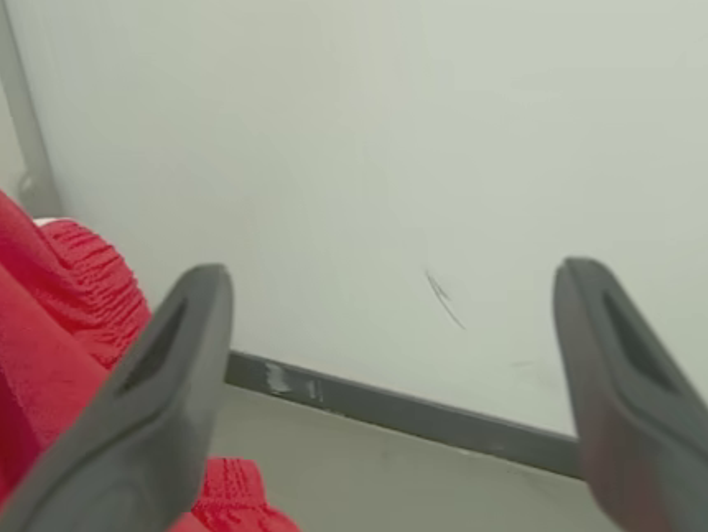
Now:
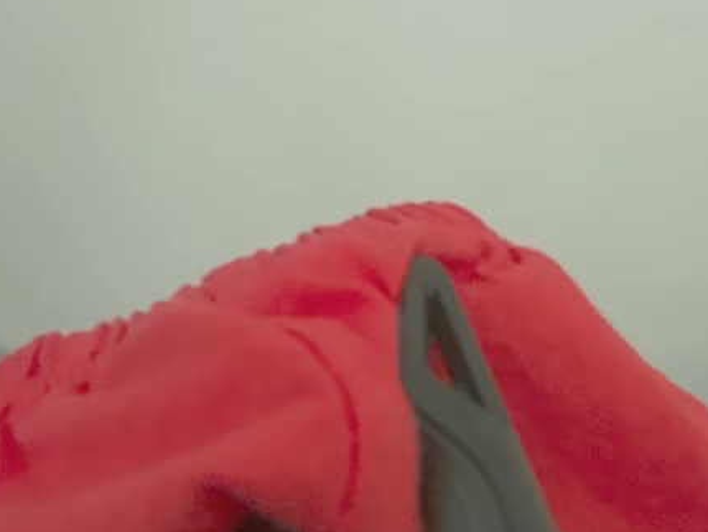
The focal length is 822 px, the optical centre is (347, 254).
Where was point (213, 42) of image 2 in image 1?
out of view
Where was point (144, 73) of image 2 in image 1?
out of view
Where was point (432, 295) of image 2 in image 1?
moved
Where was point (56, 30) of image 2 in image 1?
out of view
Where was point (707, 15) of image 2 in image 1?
out of view
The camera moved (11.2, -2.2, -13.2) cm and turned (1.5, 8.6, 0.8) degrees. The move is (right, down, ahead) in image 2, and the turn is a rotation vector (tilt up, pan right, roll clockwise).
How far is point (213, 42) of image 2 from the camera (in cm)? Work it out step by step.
In image 1: out of view, so can't triangulate
Depth by eye ≈ 77.4 cm
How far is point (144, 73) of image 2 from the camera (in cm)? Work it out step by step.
In image 1: out of view, so can't triangulate
Depth by eye ≈ 81.6 cm
